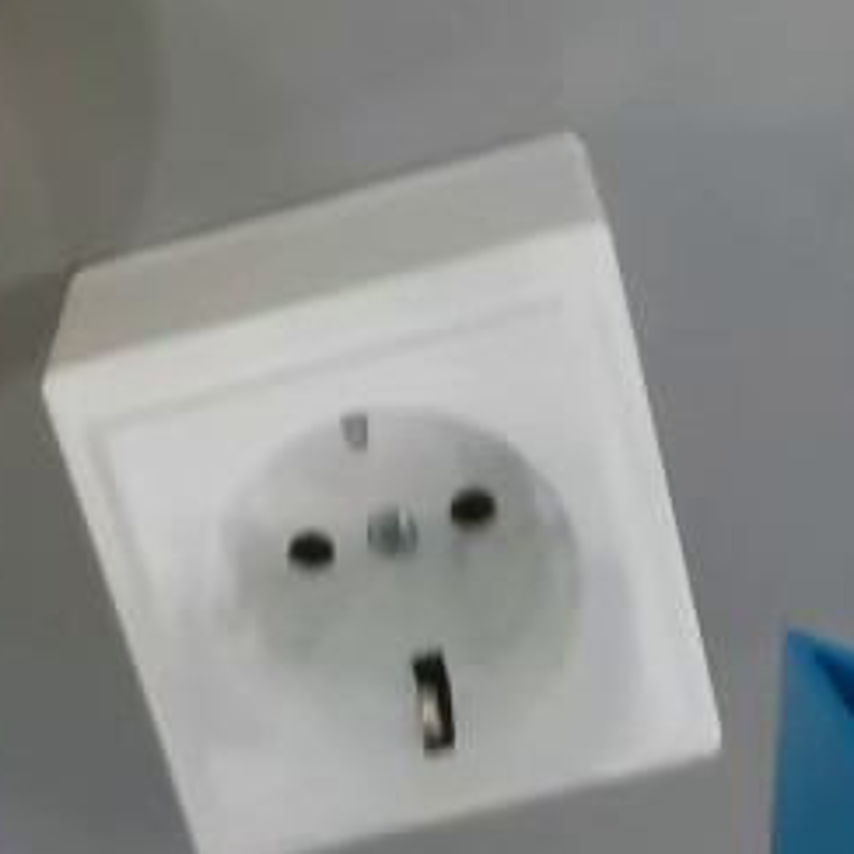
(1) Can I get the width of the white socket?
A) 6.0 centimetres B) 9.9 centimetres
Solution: A
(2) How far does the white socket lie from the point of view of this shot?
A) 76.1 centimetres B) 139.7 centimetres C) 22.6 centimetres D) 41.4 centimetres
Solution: C
